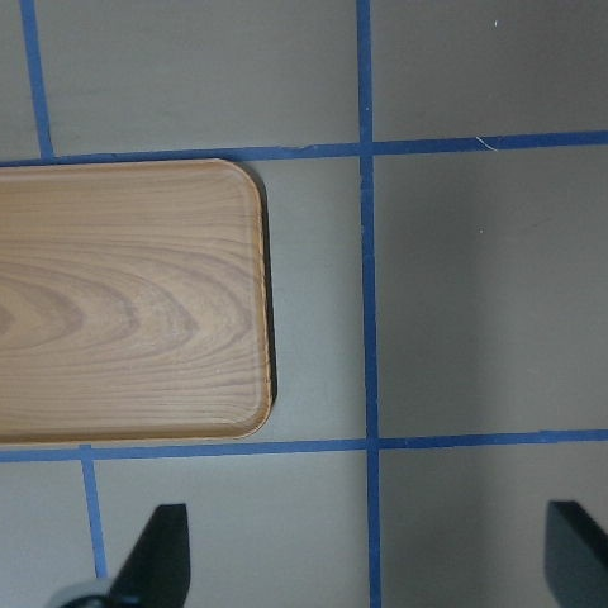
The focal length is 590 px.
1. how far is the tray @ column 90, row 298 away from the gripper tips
roughly 37.1cm
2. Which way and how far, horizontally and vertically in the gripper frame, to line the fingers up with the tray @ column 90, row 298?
left by 19.6cm, then up by 2.8cm
